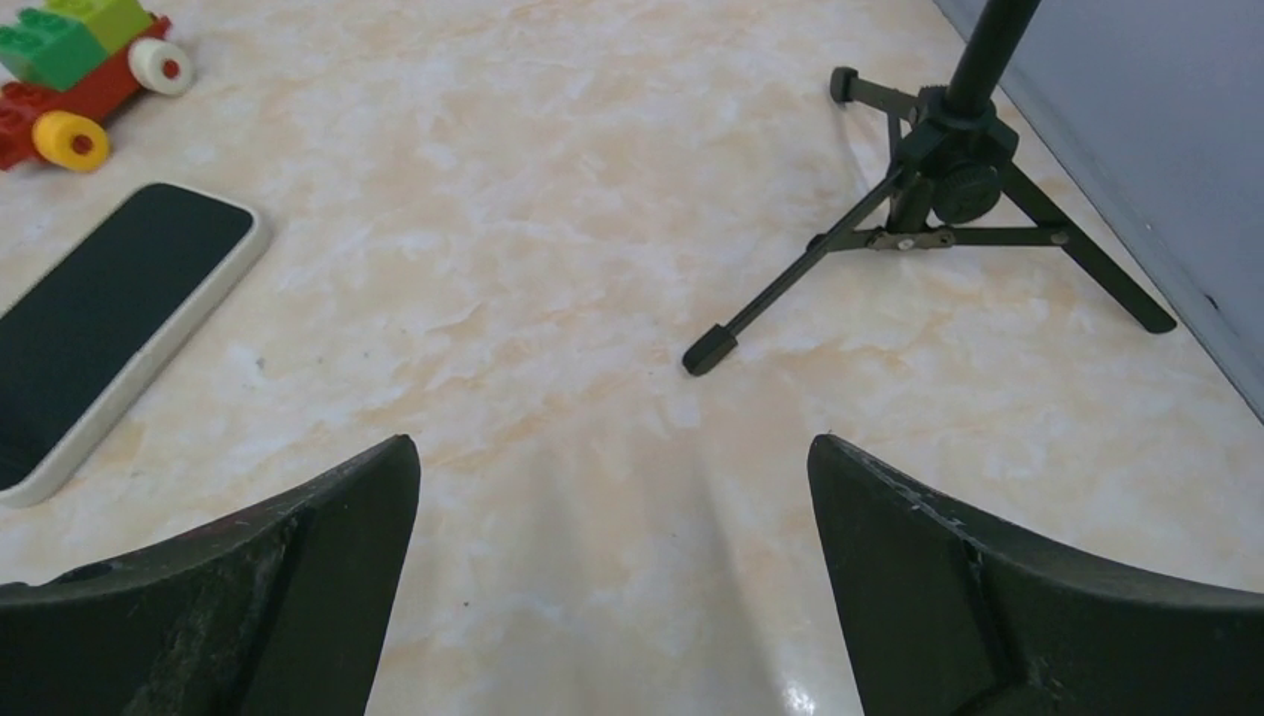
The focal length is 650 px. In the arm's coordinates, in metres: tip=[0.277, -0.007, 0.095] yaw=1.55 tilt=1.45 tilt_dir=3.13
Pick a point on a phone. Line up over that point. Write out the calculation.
Phone: pixel (99, 324)
Going straight down, the gripper lands at: (632, 560)
Error right in the image ≈ -0.223 m
Error up in the image ≈ 0.096 m
Image right, in the arm's axes = (cos(yaw), sin(yaw)) = (cos(1.55), sin(1.55)) = (0.021, 1.000)
Image up, in the arm's axes = (-sin(yaw), cos(yaw)) = (-1.000, 0.021)
Move = error right × image right + error up × image up = -0.223 × (0.021, 1.000) + 0.096 × (-1.000, 0.021) = (-0.101, -0.221) m
Target = tip + move = (0.277, -0.007) + (-0.101, -0.221) = (0.176, -0.228) m
Length of the move = √((-0.101)² + (-0.221)²) = 0.243 m
Already lined up (within 0.02 m)? 0.243 ≥ 0.02, so no
